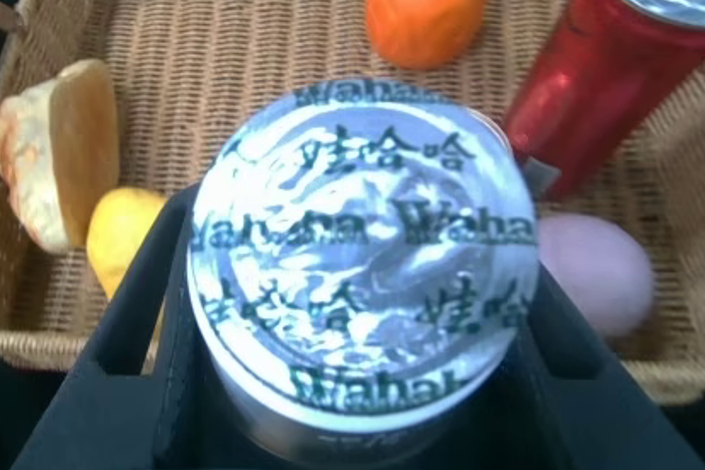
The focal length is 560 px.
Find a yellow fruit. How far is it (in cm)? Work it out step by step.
Location: (128, 206)
Edge pixels: (93, 270), (138, 190)
Apparent size = sqrt((138 - 93)^2 + (270 - 190)^2) = 92 px
True size ≈ 4.6 cm
Depth = focal length * true size / apparent size = 560 * 4.6 / 92 = 28.0 cm
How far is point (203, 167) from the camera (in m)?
0.361
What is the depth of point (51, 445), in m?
0.068
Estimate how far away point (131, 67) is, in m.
0.402
